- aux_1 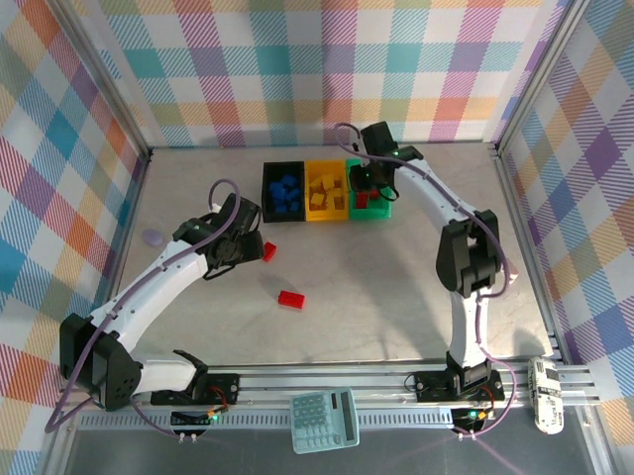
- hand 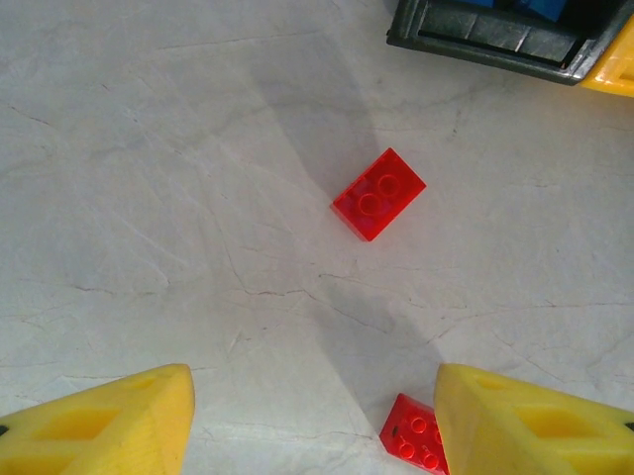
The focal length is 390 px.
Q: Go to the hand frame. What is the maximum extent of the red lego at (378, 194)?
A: In real life, the red lego at (378, 194) is about 4.9cm long.
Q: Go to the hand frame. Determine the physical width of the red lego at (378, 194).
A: Side to side, the width of the red lego at (378, 194) is about 3.2cm.
